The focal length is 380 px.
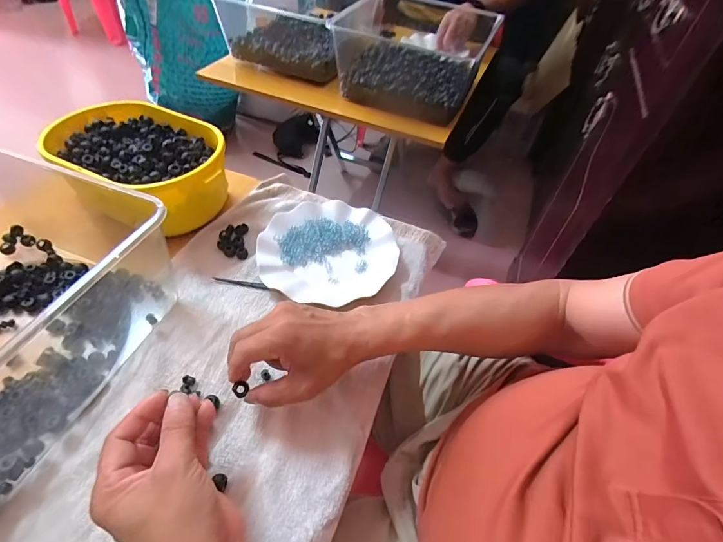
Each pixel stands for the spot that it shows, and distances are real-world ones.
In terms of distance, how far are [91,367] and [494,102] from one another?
5.084 feet

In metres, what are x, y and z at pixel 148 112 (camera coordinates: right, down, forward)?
(-0.315, -0.235, 0.557)

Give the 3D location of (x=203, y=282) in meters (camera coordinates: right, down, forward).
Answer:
(-0.200, 0.014, 0.477)

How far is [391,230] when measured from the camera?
54.6 centimetres

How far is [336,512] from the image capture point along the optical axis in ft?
1.09

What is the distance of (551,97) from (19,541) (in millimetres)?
1838

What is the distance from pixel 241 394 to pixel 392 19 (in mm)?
1211

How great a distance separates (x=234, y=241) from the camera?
514 millimetres

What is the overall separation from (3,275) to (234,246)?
0.26m

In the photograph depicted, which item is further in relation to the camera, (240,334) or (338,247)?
(338,247)

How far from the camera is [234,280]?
1.590 ft

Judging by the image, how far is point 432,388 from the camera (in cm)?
47.5

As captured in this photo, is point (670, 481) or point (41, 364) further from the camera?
point (41, 364)

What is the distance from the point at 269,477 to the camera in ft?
1.13

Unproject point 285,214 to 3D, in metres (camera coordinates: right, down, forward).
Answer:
(-0.108, -0.080, 0.537)

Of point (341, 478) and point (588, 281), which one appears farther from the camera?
point (588, 281)

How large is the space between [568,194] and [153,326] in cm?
91.5

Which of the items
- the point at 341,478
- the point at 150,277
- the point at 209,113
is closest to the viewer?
the point at 341,478

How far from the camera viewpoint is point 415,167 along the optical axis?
1499mm

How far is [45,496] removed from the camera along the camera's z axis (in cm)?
32.6

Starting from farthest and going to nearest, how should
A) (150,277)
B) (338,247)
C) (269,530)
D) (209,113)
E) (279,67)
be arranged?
1. (209,113)
2. (279,67)
3. (338,247)
4. (150,277)
5. (269,530)

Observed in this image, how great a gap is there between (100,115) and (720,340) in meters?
0.72

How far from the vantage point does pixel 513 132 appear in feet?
5.21
